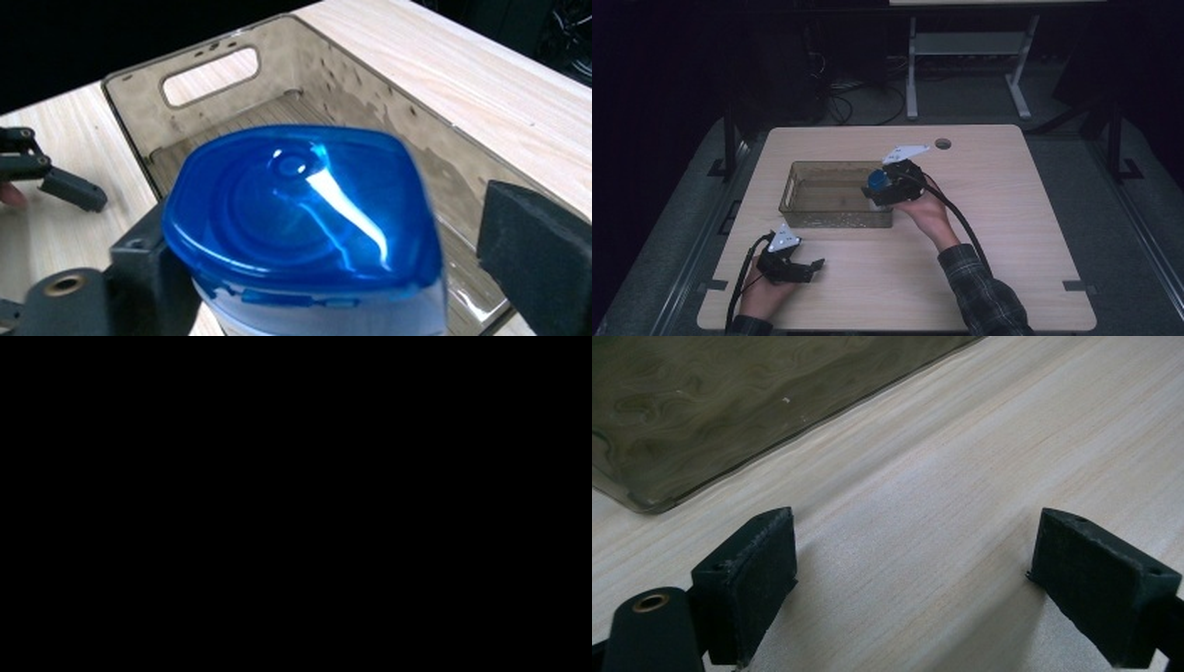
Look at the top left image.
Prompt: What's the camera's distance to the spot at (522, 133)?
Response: 296 millimeters.

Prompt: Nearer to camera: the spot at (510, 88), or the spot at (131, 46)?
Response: The spot at (510, 88).

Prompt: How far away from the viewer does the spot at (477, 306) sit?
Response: 207 millimeters.

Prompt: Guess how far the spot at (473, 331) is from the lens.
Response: 198 millimeters.

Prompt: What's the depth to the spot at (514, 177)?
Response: 180 millimeters.

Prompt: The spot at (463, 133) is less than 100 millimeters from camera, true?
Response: No.

